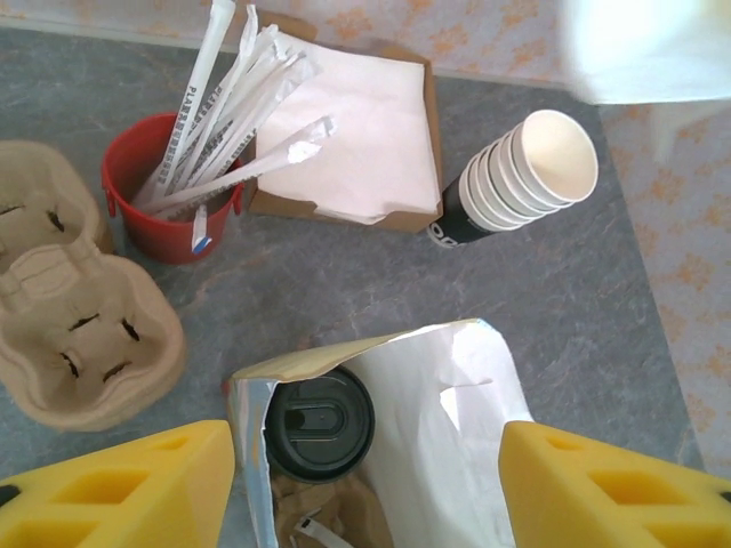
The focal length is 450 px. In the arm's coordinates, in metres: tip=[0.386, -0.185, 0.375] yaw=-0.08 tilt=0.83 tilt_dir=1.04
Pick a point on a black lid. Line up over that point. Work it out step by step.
Black lid: at (321, 419)
Spot straight below the gripper: (260, 421)
Offset right in the picture ≈ 0.071 m
Offset up in the picture ≈ -0.004 m
Picture right, in the arm's axes = (cos(yaw), sin(yaw)) = (cos(-0.08), sin(-0.08)) = (0.997, -0.080)
Picture up, in the arm's axes = (-sin(yaw), cos(yaw)) = (0.080, 0.997)
Move = offset right * picture right + offset up * picture up = 0.071 * (0.997, -0.080) + (-0.004) * (0.080, 0.997) = (0.070, -0.010) m
New position = tip + move = (0.386, -0.185) + (0.070, -0.010) = (0.456, -0.195) m
Length of the move = sqrt(0.070^2 + (-0.010)^2) = 0.071 m
Lined up before moving (within 0.02 m)? 0.071 >= 0.02, so no
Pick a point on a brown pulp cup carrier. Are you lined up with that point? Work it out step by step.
Brown pulp cup carrier: at (93, 339)
Spot straight below the gripper: (260, 421)
Offset right in the picture ≈ -0.090 m
Offset up in the picture ≈ 0.054 m
Picture right, in the arm's axes = (cos(yaw), sin(yaw)) = (cos(-0.08), sin(-0.08)) = (0.997, -0.080)
Picture up, in the arm's axes = (-sin(yaw), cos(yaw)) = (0.080, 0.997)
Move = offset right * picture right + offset up * picture up = -0.090 * (0.997, -0.080) + 0.054 * (0.080, 0.997) = (-0.085, 0.061) m
New position = tip + move = (0.386, -0.185) + (-0.085, 0.061) = (0.301, -0.124) m
Length of the move = sqrt((-0.085)^2 + 0.061^2) = 0.105 m
Lined up (within 0.02 m)? 0.105 >= 0.02, so no
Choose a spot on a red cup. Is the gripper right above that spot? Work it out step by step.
Red cup: at (133, 154)
Spot straight below the gripper: (260, 421)
Offset right in the picture ≈ -0.078 m
Offset up in the picture ≈ 0.201 m
Picture right, in the arm's axes = (cos(yaw), sin(yaw)) = (cos(-0.08), sin(-0.08)) = (0.997, -0.080)
Picture up, in the arm's axes = (-sin(yaw), cos(yaw)) = (0.080, 0.997)
Move = offset right * picture right + offset up * picture up = -0.078 * (0.997, -0.080) + 0.201 * (0.080, 0.997) = (-0.062, 0.207) m
New position = tip + move = (0.386, -0.185) + (-0.062, 0.207) = (0.324, 0.022) m
Length of the move = sqrt((-0.062)^2 + 0.207^2) = 0.216 m
Lined up (within 0.02 m)? 0.216 >= 0.02, so no
